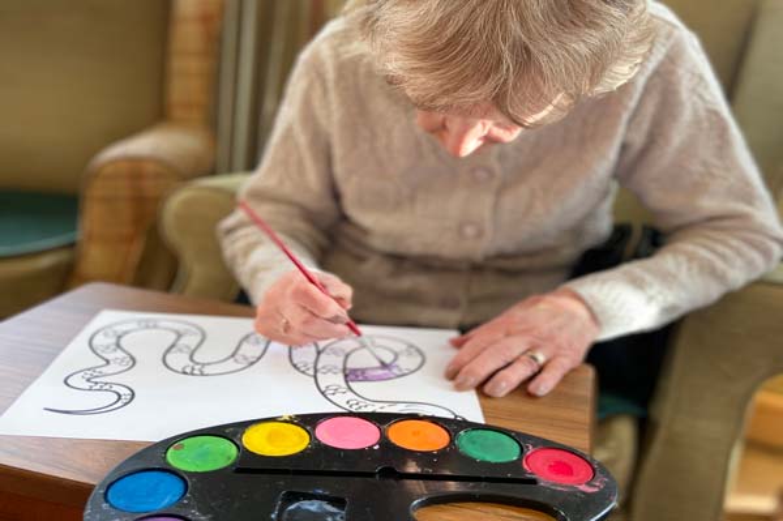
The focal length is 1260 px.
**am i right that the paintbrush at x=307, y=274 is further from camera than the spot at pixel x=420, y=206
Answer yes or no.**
no

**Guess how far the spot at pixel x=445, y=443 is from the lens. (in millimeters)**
743 mm

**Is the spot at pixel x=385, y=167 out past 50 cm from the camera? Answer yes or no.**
yes

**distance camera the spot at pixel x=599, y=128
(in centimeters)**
94.8 cm

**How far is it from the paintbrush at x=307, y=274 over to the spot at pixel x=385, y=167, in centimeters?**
18.0 cm

